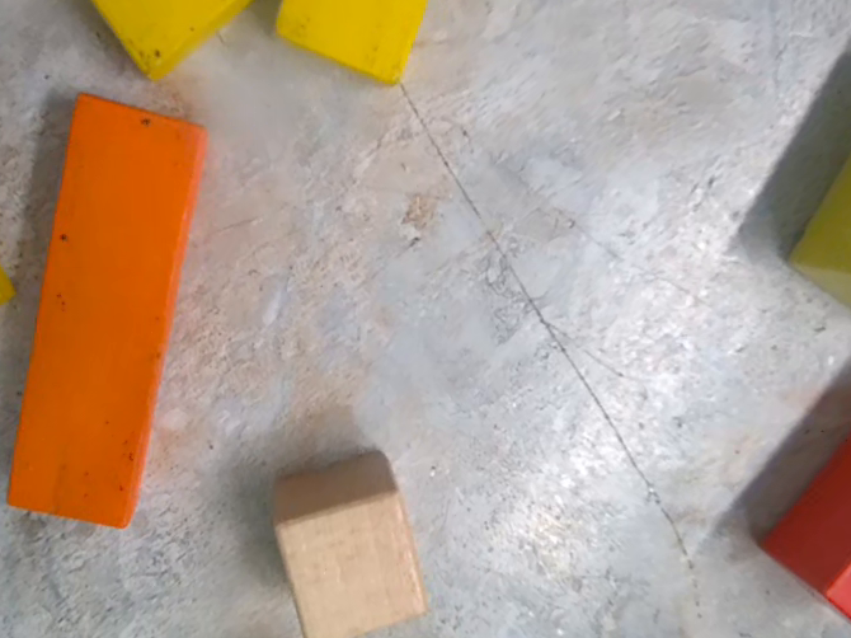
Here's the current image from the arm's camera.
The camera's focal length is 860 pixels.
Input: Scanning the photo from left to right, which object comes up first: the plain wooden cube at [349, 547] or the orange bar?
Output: The orange bar.
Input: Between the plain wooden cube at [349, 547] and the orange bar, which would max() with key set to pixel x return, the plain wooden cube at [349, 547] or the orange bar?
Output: The plain wooden cube.
